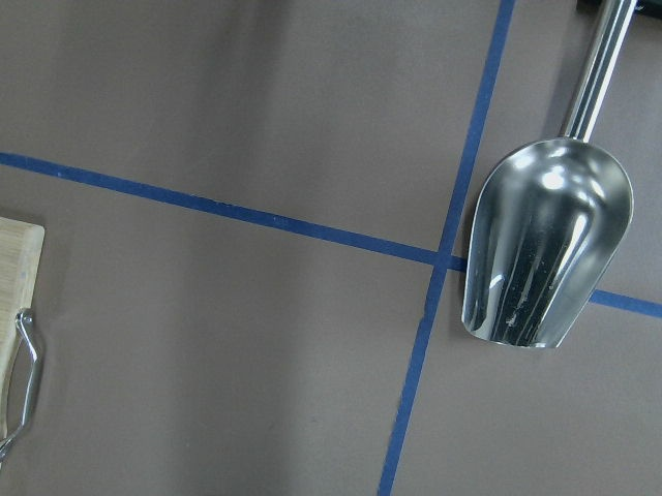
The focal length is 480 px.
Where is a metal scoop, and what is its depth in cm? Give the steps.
Pixel: (543, 243)
Endpoints: (518, 149), (633, 210)
Span in pixels = sqrt((633 - 518)**2 + (210 - 149)**2) = 130 px
Actual span ~ 8.5 cm
Depth = focal length * actual span / span in pixels = 480 * 8.5 / 130 = 31.4 cm
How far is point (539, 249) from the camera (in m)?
0.32
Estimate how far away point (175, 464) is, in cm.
36.1
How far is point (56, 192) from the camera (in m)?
0.35
